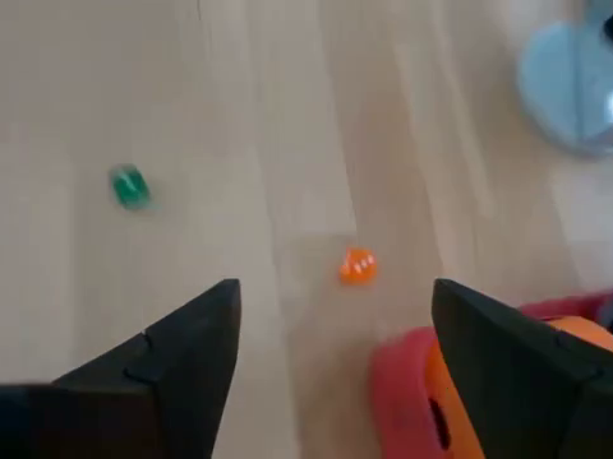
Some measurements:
farther from viewpoint pixel [310, 170] vs pixel [526, 40] = pixel [526, 40]
pixel [310, 170] distance from pixel [526, 40] (centimetres) = 20.4
pixel [437, 171] ↔ pixel [373, 160] distance (centimetres) = 4.1
pixel [141, 162] depth value (centimetres) = 20.6
depth at pixel [437, 171] (centimetres) = 25.0
lens-to-pixel [136, 148] distance (centimetres) = 20.7
